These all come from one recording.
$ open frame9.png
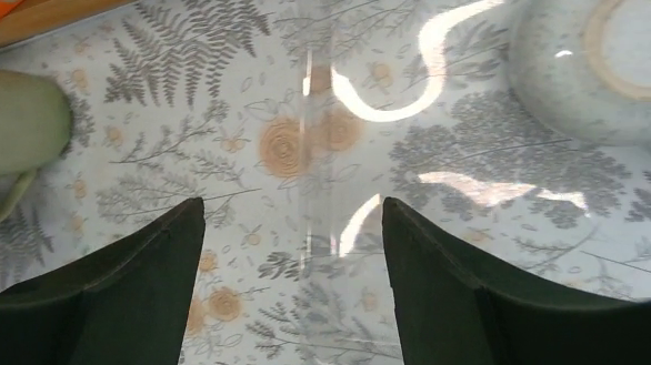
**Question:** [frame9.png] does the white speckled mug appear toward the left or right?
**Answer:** right

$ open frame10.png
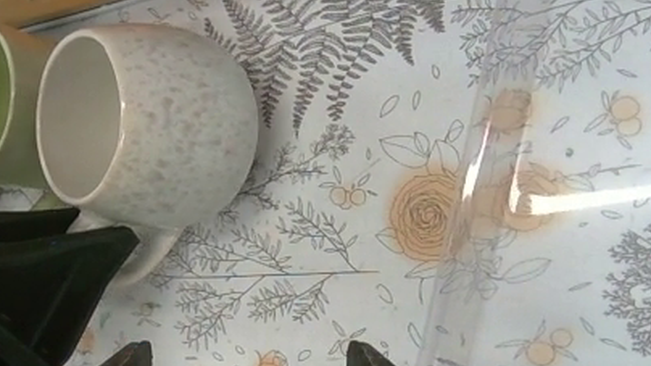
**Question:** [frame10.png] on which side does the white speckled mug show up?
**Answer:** left

